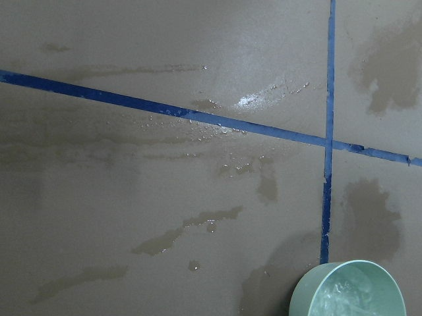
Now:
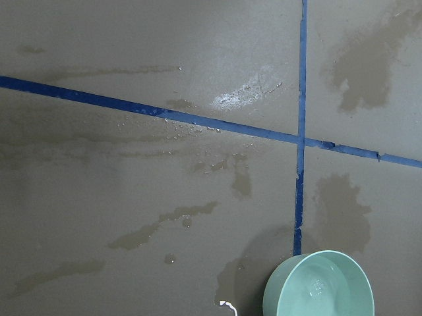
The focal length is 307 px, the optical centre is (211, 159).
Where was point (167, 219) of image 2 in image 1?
[191, 224]
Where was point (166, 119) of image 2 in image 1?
[190, 120]
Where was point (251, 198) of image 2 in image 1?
[277, 203]
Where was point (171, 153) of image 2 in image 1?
[195, 156]
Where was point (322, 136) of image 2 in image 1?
[350, 139]
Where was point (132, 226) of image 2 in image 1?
[156, 231]
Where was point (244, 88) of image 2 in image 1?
[271, 88]
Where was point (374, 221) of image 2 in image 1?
[404, 228]
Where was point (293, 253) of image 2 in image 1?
[320, 261]
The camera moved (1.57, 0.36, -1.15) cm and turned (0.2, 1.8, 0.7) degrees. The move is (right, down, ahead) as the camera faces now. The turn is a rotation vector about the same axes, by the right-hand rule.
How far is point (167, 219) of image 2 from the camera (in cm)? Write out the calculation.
Same point in image 1: (191, 224)
Lens distortion: small
With the camera's turn undone = (191, 224) rotated by (-0.2, -1.8, -0.7) degrees = (182, 226)
Disparity in x = 182 − 167 = 15 px
Pixels from centre = 182 − 211 = -29 px
Depth = (focal length × move right − pixels from centre × move ahead) ÷ disparity = (307 × 1.57 − (-29) × (-1.15)) ÷ 15 = (481.99 − 33.35) ÷ 15 = 448.64 ÷ 15 = 29.9 cm
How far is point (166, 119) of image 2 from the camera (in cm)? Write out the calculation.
Same point in image 1: (190, 120)
Lens distortion: small
With the camera's turn undone = (190, 120) rotated by (-0.2, -1.8, -0.7) degrees = (180, 121)
Disparity in x = 180 − 166 = 14 px
Pixels from centre = 180 − 211 = -31 px
Depth = (focal length × move right − pixels from centre × move ahead) ÷ disparity = (307 × 1.57 − (-31) × (-1.15)) ÷ 14 = (481.99 − 35.65) ÷ 14 = 446.34 ÷ 14 = 31.9 cm
